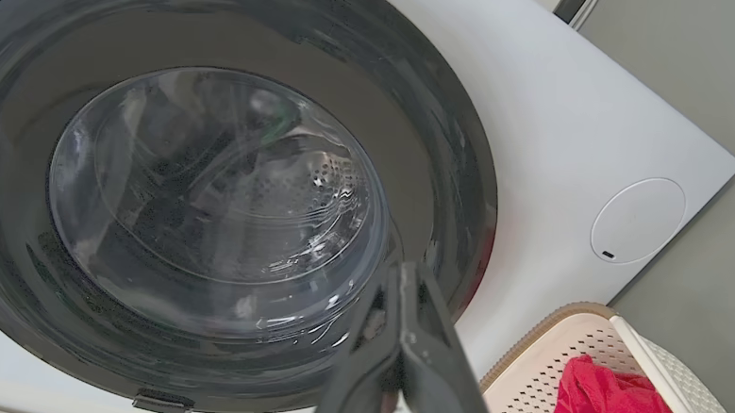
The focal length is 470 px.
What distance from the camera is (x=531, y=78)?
1.239 ft

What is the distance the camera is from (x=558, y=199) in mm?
446

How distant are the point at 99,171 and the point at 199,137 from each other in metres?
0.089

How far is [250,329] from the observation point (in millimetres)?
528

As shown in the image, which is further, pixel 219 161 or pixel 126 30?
pixel 219 161

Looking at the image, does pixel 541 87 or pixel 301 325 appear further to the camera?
pixel 301 325

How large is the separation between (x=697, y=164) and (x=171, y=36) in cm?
47.9

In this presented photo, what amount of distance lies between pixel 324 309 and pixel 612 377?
0.969 ft

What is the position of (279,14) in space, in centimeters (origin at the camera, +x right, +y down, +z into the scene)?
(-5.8, -12.8, 31.0)

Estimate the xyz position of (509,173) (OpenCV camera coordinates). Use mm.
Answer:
(132, -31, 426)

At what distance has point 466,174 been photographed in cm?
37.4

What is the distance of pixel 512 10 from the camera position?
13.66 inches

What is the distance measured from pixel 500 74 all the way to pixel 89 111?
1.072ft

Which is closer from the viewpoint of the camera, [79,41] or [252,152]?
[79,41]

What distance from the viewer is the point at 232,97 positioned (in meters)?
0.410

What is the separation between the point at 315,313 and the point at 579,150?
1.057 feet

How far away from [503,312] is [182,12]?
43.1cm

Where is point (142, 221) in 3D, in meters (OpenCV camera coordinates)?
(-0.220, 0.015, 0.468)

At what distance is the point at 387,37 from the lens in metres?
0.317

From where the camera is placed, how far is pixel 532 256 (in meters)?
0.484

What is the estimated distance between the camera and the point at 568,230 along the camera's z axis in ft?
1.539
